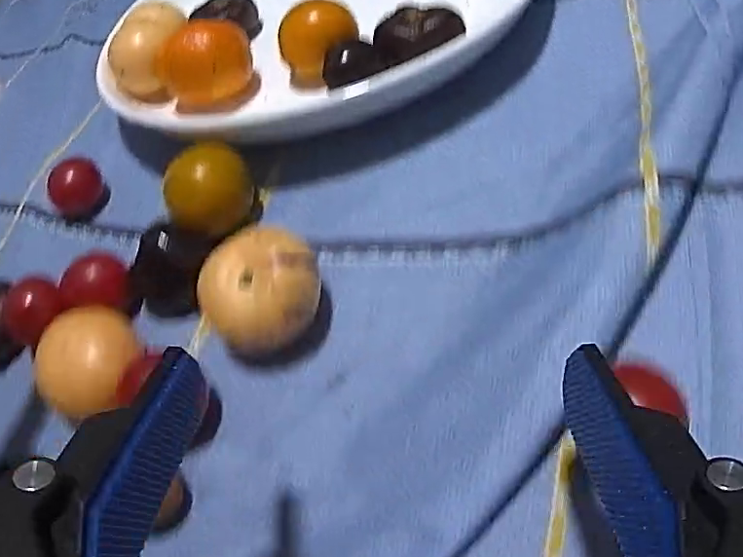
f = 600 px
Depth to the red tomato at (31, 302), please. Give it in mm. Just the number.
204
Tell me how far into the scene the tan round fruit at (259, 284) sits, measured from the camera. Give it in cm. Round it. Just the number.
18
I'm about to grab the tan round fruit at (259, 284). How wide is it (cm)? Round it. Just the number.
4
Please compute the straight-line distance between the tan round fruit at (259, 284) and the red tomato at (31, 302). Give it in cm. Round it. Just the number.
10
